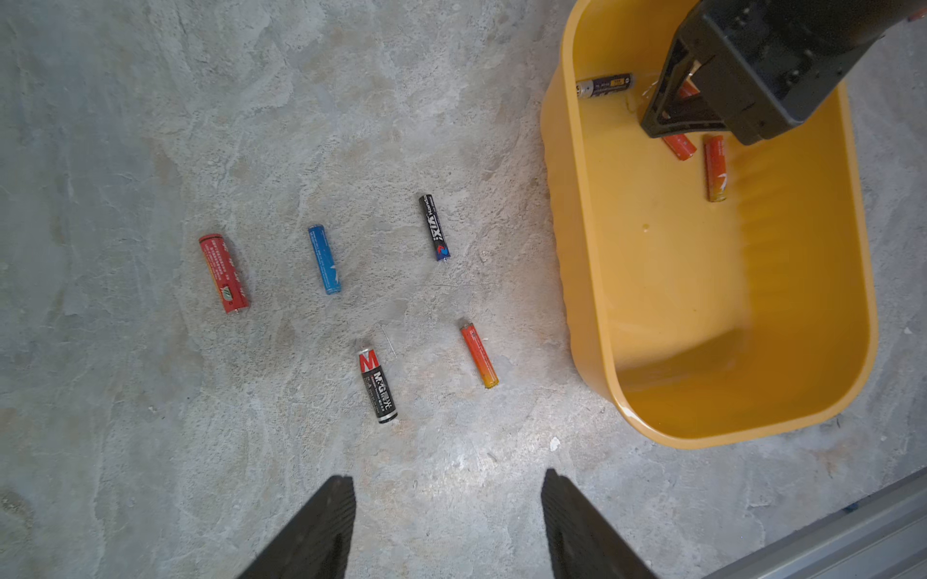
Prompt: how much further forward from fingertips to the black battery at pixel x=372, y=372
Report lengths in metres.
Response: 0.102 metres

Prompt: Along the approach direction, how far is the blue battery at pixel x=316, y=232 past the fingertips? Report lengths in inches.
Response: 5.6 inches

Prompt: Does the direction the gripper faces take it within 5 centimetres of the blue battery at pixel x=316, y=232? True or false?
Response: False

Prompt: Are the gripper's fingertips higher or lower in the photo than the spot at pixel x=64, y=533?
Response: Higher

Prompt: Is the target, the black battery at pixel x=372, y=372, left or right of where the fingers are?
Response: Left

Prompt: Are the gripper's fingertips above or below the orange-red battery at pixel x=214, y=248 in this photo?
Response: Below

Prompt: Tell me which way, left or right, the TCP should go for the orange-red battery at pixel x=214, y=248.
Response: Left

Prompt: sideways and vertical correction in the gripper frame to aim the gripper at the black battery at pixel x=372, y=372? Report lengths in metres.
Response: 0.051 metres left / 0.044 metres down

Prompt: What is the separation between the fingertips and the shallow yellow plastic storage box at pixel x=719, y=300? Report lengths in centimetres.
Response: 25.1 centimetres

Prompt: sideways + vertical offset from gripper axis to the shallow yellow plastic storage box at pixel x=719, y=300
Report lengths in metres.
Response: 0.199 metres right / 0.021 metres down

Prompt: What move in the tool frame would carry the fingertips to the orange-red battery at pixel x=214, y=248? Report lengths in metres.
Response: 0.146 metres left / 0.025 metres up / 0.129 metres forward

